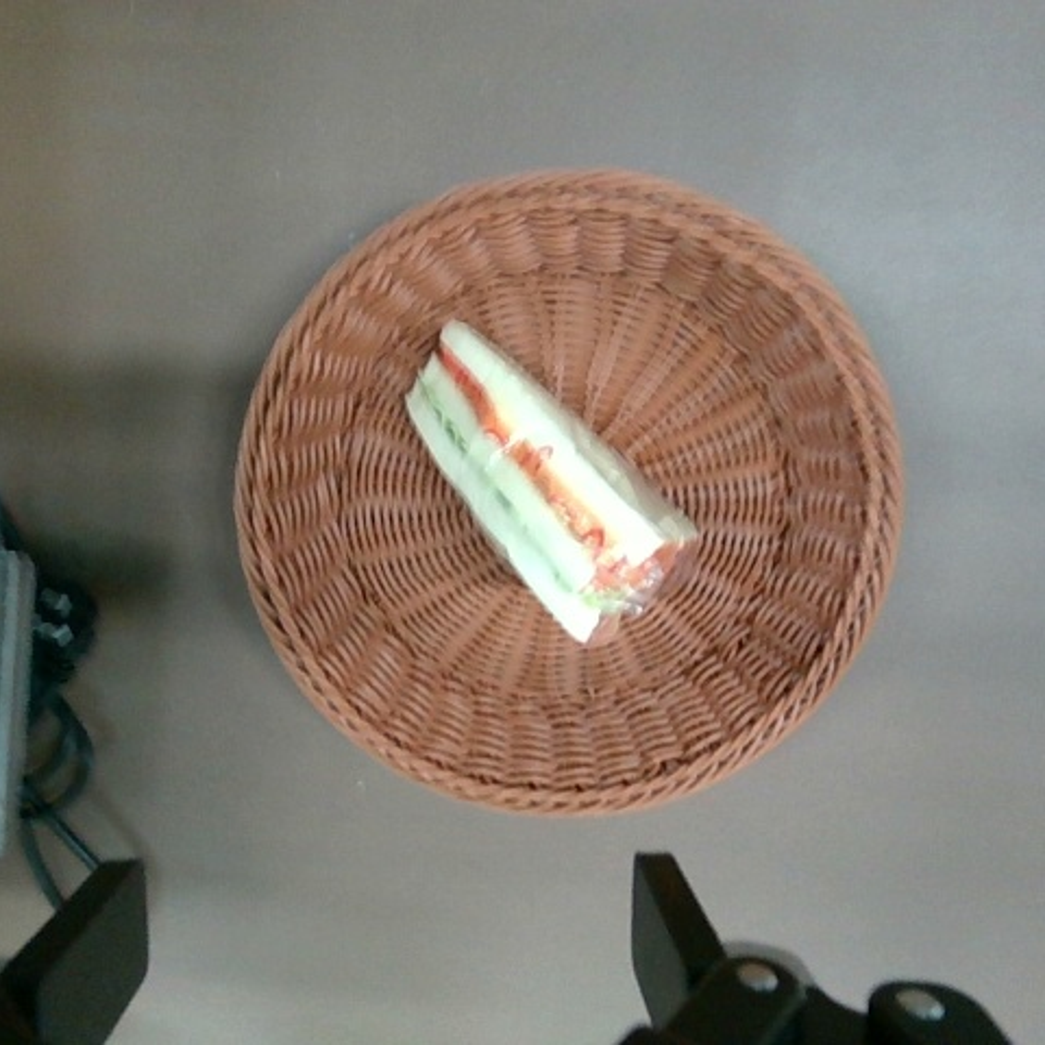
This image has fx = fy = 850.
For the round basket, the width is 288 mm.
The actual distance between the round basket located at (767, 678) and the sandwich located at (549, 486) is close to 166 mm.
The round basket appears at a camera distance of 408 mm.
